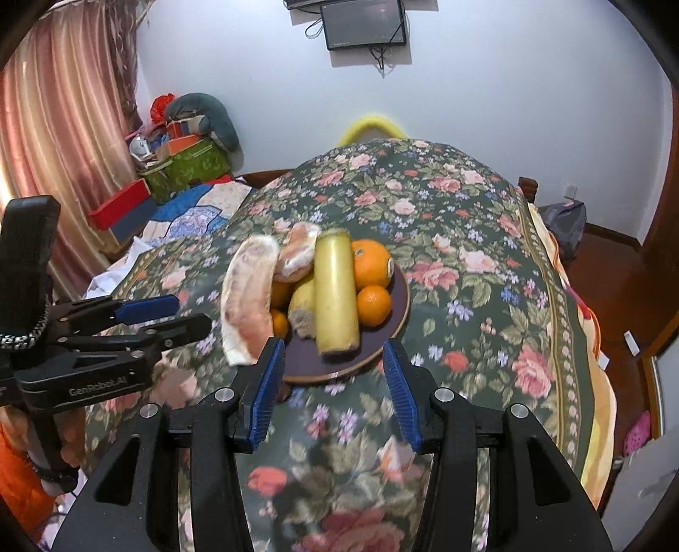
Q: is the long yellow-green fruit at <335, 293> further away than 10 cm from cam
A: yes
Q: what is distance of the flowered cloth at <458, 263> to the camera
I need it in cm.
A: 30.4 cm
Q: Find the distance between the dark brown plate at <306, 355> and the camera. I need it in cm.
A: 23.3 cm
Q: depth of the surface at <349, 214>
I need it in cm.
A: 42.7 cm
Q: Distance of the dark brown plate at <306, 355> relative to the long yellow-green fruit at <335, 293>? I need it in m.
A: 0.066 m
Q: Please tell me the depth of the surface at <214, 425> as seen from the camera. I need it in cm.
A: 6.1 cm
